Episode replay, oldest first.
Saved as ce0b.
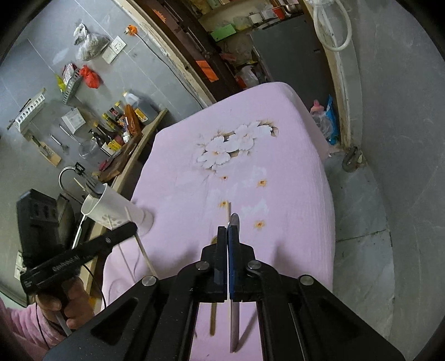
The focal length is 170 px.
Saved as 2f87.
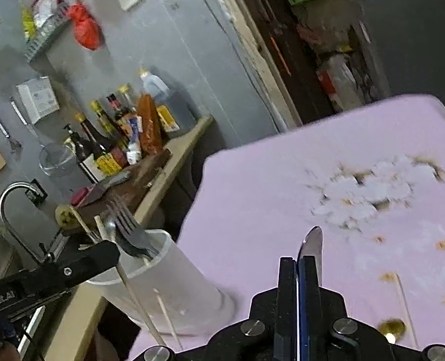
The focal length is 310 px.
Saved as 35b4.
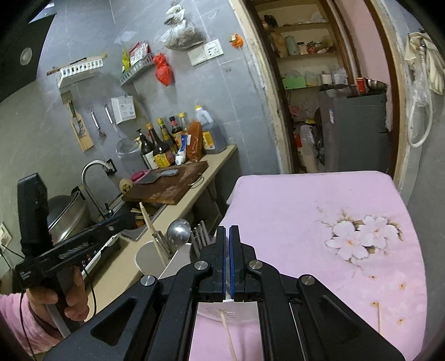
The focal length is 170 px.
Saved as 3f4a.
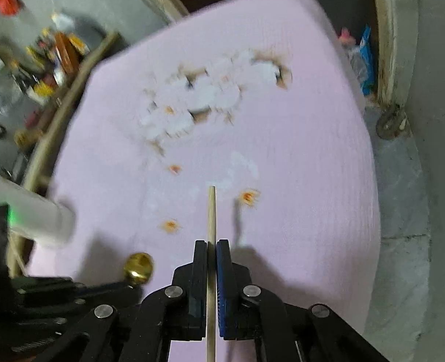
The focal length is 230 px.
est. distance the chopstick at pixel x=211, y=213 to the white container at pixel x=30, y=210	24.1 centimeters
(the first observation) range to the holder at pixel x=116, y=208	28.4 centimeters
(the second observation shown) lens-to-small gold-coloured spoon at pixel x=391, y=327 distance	22.0 centimeters
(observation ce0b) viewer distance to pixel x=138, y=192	45.1 centimeters
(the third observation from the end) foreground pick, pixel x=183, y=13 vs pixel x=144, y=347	pixel x=144, y=347
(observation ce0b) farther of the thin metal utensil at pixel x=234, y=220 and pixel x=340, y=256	pixel x=340, y=256
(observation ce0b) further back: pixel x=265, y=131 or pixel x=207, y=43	pixel x=207, y=43
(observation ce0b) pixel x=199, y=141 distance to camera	42.4 centimeters
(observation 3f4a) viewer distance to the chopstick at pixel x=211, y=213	13.6 centimeters
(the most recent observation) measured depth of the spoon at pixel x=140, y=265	16.5 centimeters
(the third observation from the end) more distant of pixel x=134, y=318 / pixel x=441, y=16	pixel x=441, y=16
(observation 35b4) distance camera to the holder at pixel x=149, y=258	24.2 centimeters
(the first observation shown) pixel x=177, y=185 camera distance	36.3 centimeters
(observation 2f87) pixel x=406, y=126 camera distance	42.4 centimeters
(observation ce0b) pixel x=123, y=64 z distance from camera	62.5 centimeters
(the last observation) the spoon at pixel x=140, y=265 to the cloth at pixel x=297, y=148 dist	15.1 centimeters
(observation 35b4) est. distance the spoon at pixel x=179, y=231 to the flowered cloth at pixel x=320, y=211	30.4 centimeters
